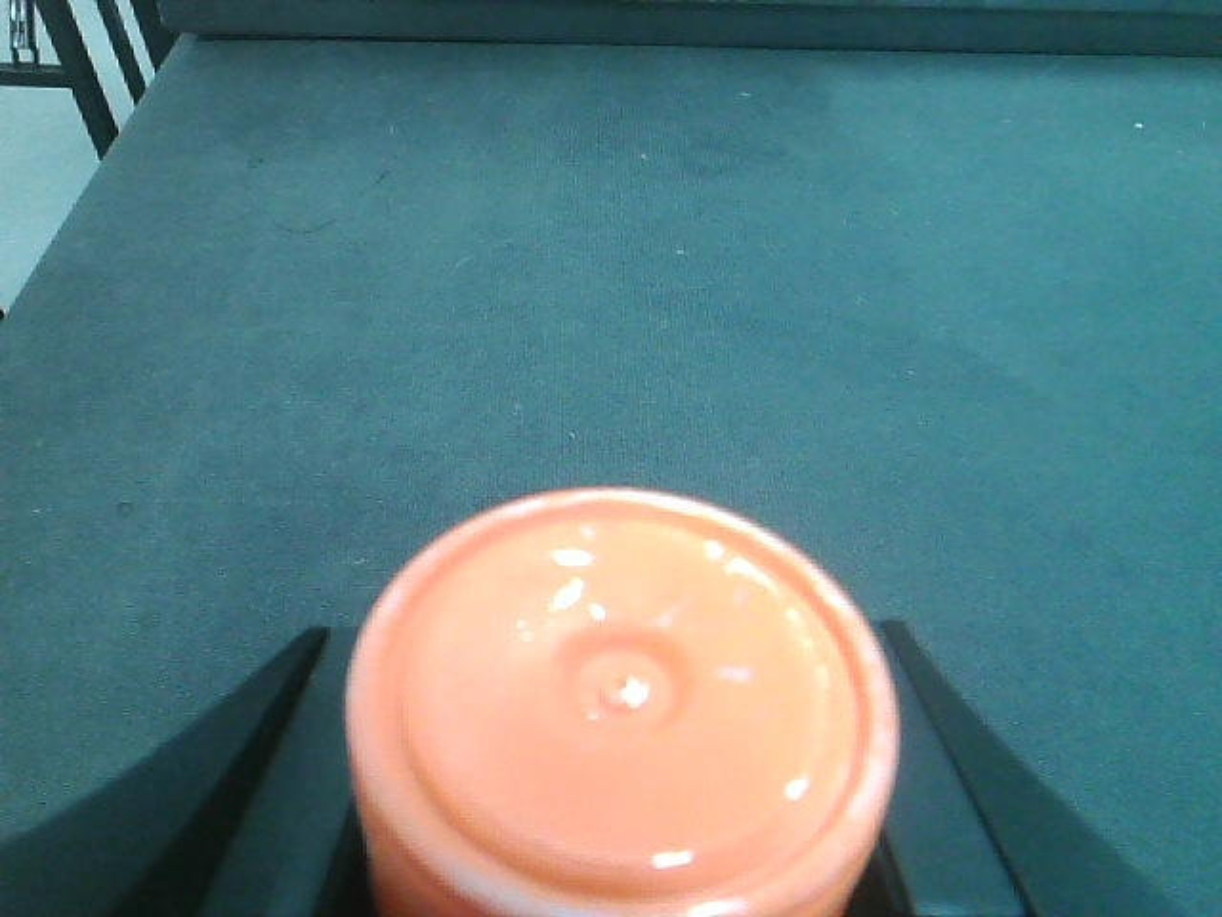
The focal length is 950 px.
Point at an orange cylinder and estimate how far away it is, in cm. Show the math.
Location: (621, 707)
Edges: (348, 703), (894, 703)
Size in the image = 894 - 348 = 546 px
True size: about 4.8 cm
Distance = focal length * true size / size in the image = 950 * 4.8 / 546 = 8.4 cm
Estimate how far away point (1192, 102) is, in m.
0.767
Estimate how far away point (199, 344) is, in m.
0.567
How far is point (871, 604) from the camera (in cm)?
45.0
